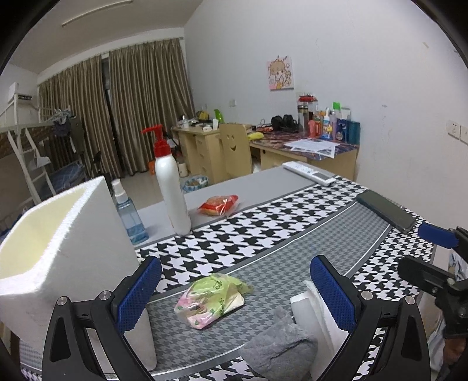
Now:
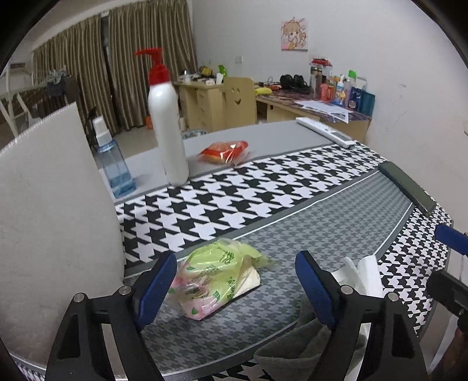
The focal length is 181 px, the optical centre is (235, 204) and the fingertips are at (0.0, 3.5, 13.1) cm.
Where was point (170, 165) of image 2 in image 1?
[176, 220]
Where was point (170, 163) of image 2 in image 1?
[175, 219]
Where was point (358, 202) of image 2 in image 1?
[332, 235]
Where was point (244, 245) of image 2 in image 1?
[231, 277]
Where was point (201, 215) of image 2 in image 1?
[201, 258]
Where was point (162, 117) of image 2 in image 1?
[167, 184]
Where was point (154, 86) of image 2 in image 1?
[159, 158]
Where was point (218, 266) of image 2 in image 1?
[212, 290]
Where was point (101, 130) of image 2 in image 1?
[120, 191]
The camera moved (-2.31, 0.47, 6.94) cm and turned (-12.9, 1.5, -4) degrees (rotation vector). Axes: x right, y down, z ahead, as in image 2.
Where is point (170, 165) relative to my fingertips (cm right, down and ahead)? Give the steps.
In image 1: (176, 220)
Lens distortion: too large to triangulate
Depth by eye ~ 23.2 cm
Right of the camera ~ -8.8 cm
Down from the camera ~ -5.2 cm
From the fingertips = (right, down, depth) - fingertips = (-8.8, -5.2, 23.2) - (0.0, 3.5, 13.1) = (-8.8, -8.7, 10.1) cm
Is that point where the fingertips would close? no
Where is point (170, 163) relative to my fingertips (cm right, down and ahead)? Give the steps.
In image 1: (175, 219)
Lens distortion: too large to triangulate
Depth by eye ~ 23.0 cm
Right of the camera ~ -8.8 cm
Down from the camera ~ -5.5 cm
From the fingertips = (right, down, depth) - fingertips = (-8.8, -5.5, 23.0) - (0.0, 3.5, 13.1) = (-8.8, -9.0, 9.9) cm
Is that point where the fingertips would close? no
